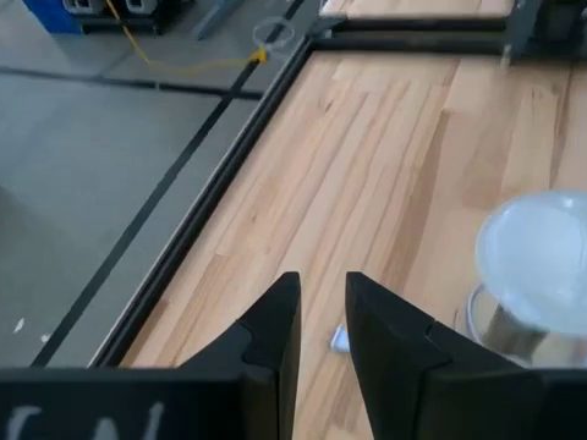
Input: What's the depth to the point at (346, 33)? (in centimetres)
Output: 68.9
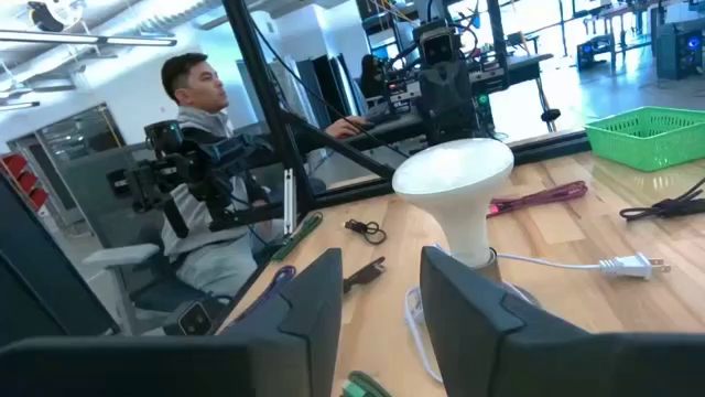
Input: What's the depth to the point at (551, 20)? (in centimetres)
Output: 427.6
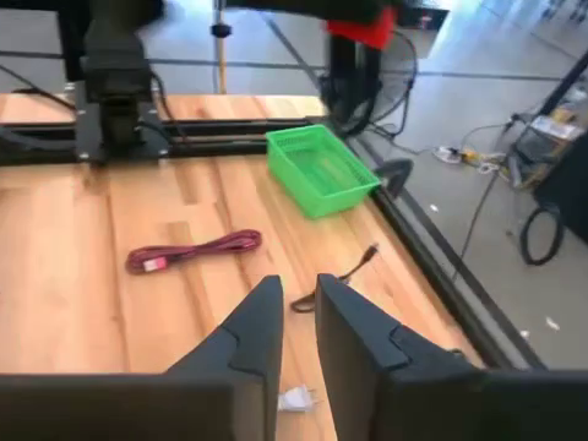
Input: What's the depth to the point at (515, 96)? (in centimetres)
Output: 351.0
